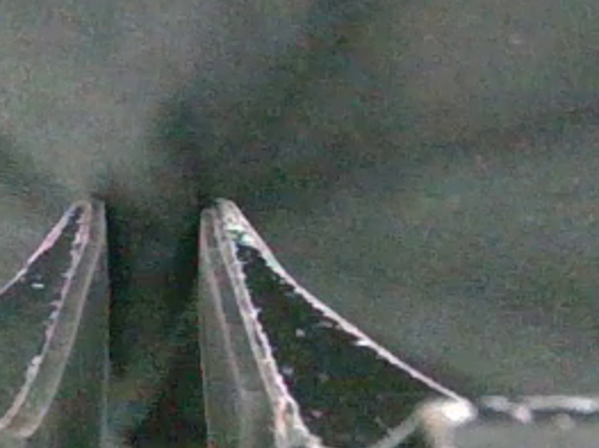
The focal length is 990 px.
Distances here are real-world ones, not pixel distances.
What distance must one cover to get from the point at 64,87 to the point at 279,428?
8.7 cm

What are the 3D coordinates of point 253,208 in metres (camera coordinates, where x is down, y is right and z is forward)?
(-0.003, -0.007, 0.149)

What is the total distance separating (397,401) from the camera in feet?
0.261

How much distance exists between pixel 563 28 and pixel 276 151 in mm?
44

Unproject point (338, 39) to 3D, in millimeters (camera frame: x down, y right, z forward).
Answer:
(-26, 5, 141)

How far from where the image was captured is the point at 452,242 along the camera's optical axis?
0.505 ft

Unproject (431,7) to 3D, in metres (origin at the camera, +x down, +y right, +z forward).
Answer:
(-0.031, 0.018, 0.140)

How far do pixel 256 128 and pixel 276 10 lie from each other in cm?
1.8

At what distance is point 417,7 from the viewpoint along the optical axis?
140 millimetres

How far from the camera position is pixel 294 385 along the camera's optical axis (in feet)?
0.268

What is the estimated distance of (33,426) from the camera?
0.230 feet

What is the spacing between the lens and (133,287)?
5.97 inches

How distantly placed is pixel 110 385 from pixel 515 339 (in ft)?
0.208

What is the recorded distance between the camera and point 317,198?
150 mm

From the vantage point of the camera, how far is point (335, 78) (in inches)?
5.62

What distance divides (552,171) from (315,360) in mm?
74

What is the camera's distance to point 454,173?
0.493 feet
